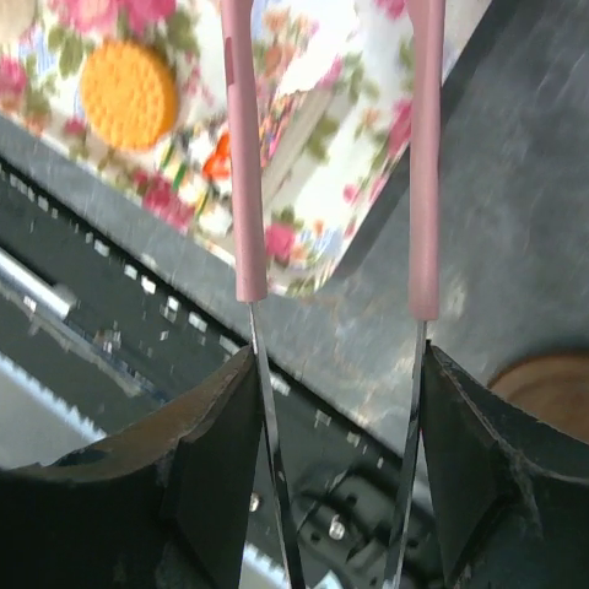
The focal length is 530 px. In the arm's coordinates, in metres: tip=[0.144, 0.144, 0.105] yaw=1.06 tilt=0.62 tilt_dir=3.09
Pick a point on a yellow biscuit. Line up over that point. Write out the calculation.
Yellow biscuit: pixel (127, 86)
Spot straight below the gripper: (410, 263)
Error right in the image ~ -0.127 m
Error up in the image ~ 0.075 m
Image right, in the arm's axes = (cos(yaw), sin(yaw)) = (cos(1.06), sin(1.06)) = (0.489, 0.872)
Image up, in the arm's axes = (-sin(yaw), cos(yaw)) = (-0.872, 0.489)
Move = error right * image right + error up * image up = -0.127 * (0.489, 0.872) + 0.075 * (-0.872, 0.489) = (-0.128, -0.074) m
New position = tip + move = (0.144, 0.144) + (-0.128, -0.074) = (0.016, 0.070) m
Length of the move = sqrt((-0.128)**2 + (-0.074)**2) = 0.148 m
Lined up before the move (within 0.02 m)? 0.148 >= 0.02, so no
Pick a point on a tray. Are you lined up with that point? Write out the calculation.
Tray: pixel (22, 74)
Spot straight below the gripper: (410, 263)
Error right in the image ~ -0.198 m
Error up in the image ~ 0.083 m
Image right, in the arm's axes = (cos(yaw), sin(yaw)) = (cos(1.06), sin(1.06)) = (0.489, 0.872)
Image up, in the arm's axes = (-sin(yaw), cos(yaw)) = (-0.872, 0.489)
Move = error right * image right + error up * image up = -0.198 * (0.489, 0.872) + 0.083 * (-0.872, 0.489) = (-0.169, -0.132) m
New position = tip + move = (0.144, 0.144) + (-0.169, -0.132) = (-0.025, 0.012) m
Length of the move = sqrt((-0.169)**2 + (-0.132)**2) = 0.214 m
Lined up (within 0.02 m)? 0.214 >= 0.02, so no
